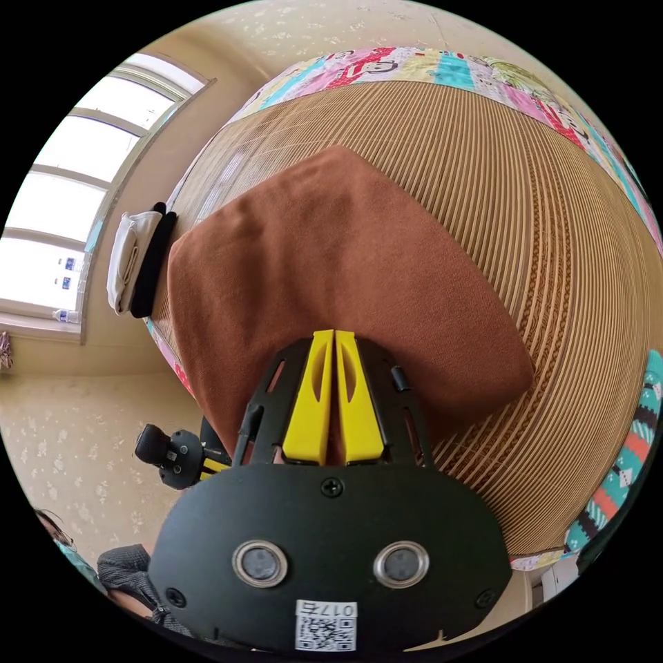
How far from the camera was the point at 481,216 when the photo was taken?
0.156 metres

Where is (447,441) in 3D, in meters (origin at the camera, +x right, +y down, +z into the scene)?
(0.133, 0.115, 0.171)

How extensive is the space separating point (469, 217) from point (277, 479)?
27.8 centimetres

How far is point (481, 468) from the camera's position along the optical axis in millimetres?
146

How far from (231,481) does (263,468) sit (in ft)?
0.035

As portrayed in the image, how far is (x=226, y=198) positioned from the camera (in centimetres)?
34.2

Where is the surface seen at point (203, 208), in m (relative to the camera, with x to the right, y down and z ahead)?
(-0.336, -0.347, 0.383)

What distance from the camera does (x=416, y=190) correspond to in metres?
0.184

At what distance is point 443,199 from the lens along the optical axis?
0.562ft

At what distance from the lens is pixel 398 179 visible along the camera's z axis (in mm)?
193

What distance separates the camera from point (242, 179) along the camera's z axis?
1.072ft

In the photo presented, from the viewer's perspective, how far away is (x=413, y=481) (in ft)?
0.143

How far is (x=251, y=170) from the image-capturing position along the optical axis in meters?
0.316

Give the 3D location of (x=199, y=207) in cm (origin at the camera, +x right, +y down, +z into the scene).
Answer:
(-36.1, -36.6, 39.5)

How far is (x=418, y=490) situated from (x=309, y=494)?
3.1cm

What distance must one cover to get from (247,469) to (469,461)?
9.26 inches
